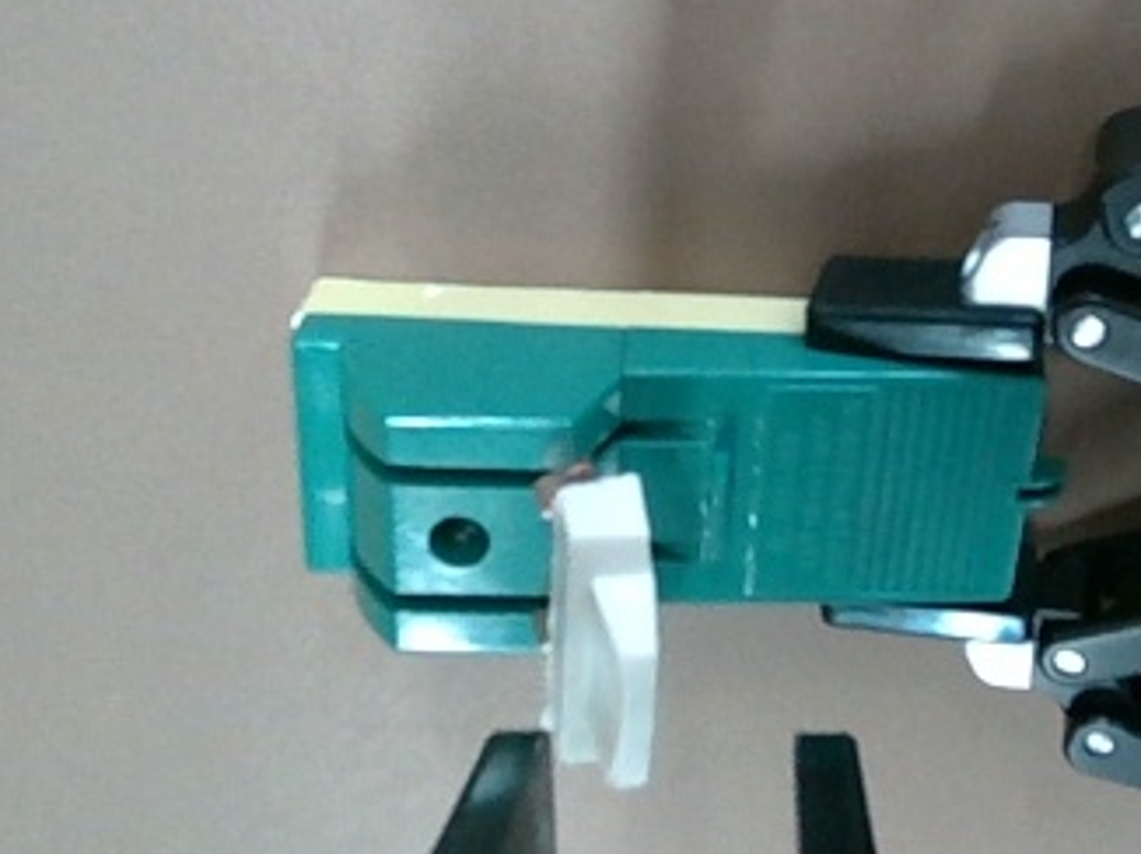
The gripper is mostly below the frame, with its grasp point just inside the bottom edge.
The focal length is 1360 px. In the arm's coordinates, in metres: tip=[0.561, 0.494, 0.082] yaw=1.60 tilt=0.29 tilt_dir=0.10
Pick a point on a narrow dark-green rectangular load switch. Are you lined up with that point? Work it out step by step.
Narrow dark-green rectangular load switch: pixel (806, 470)
Spot straight below the gripper: (678, 561)
Gap right in the image ≈ 0.021 m
Gap up in the image ≈ 0.014 m
Image right, in the arm's axes = (cos(yaw), sin(yaw)) = (cos(1.60), sin(1.60)) = (-0.029, 1.000)
Image up, in the arm's axes = (-sin(yaw), cos(yaw)) = (-1.000, -0.029)
Move = gap right × image right + gap up × image up = 0.021 × (-0.029, 1.000) + 0.014 × (-1.000, -0.029) = (-0.015, 0.021) m
Target = tip + move = (0.561, 0.494) + (-0.015, 0.021) = (0.546, 0.515) m
Length of the move = √((-0.015)² + 0.021²) = 0.026 m
Lined up (within 0.02 m)? 0.026 ≥ 0.02, so no
